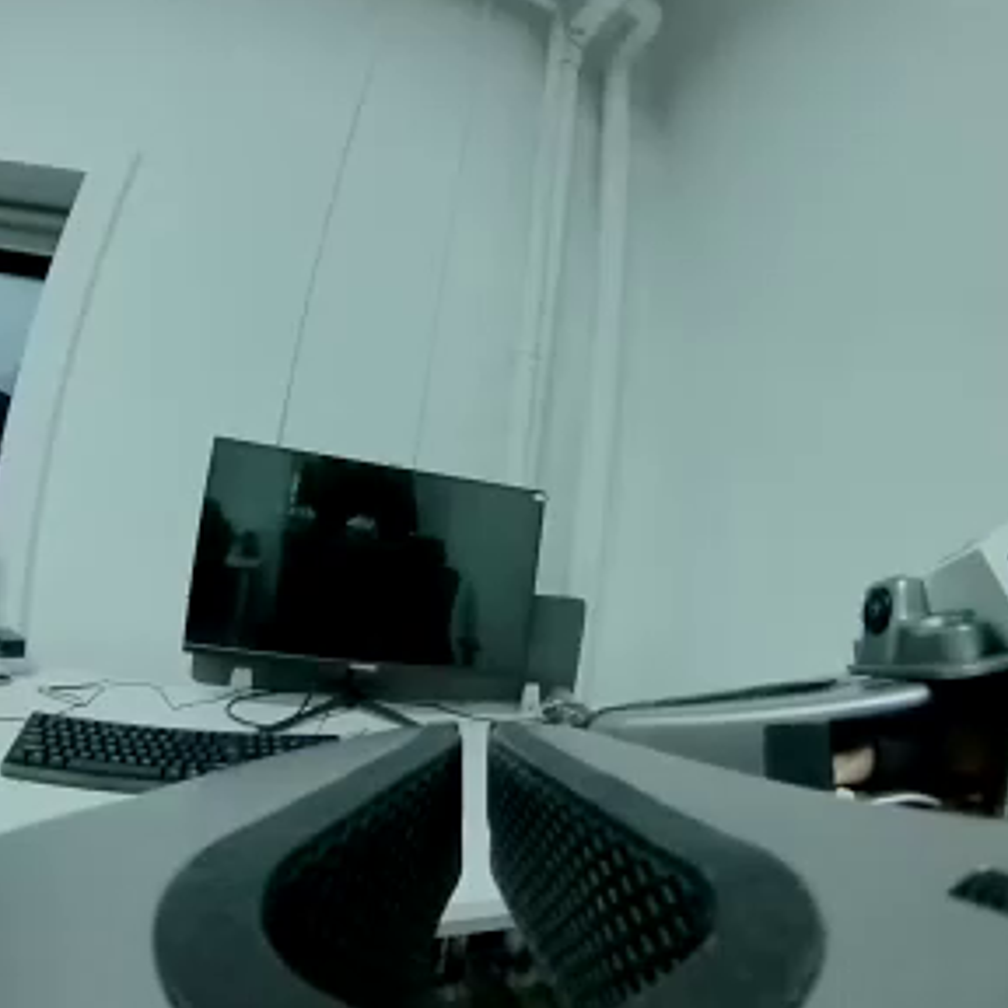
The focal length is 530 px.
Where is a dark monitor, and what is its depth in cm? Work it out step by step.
Position in the image: (330, 565)
Endpoints: (196, 546), (531, 601)
Apparent span = √((531 − 196)² + (601 − 546)²) = 339 px
True span ≈ 61.2 cm
Depth = focal length × true span / apparent span = 530 × 61.2 / 339 = 95.7 cm
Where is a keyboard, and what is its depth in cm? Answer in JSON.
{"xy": [57, 750], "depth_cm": 50.8}
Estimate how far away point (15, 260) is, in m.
1.103
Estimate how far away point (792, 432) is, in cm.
93.8
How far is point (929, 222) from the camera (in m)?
0.695
